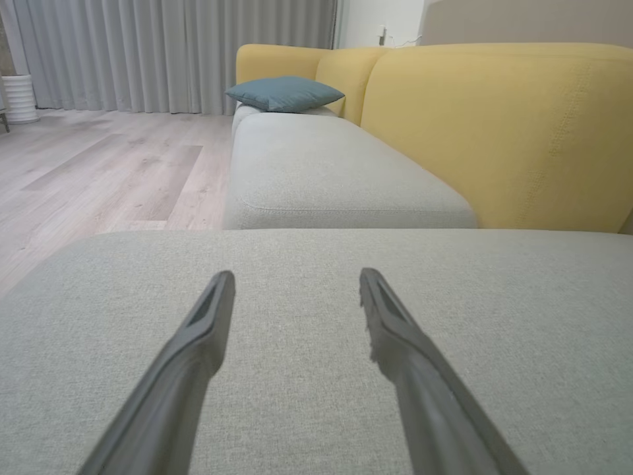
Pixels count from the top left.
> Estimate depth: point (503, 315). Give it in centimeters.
About 33.2cm from the camera.
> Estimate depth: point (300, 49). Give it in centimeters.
About 266.9cm from the camera.
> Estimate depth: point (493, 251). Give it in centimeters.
About 46.1cm from the camera.
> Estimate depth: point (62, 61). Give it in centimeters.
About 295.4cm from the camera.
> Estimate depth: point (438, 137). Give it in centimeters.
About 97.3cm from the camera.
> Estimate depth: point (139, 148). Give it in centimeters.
About 210.5cm from the camera.
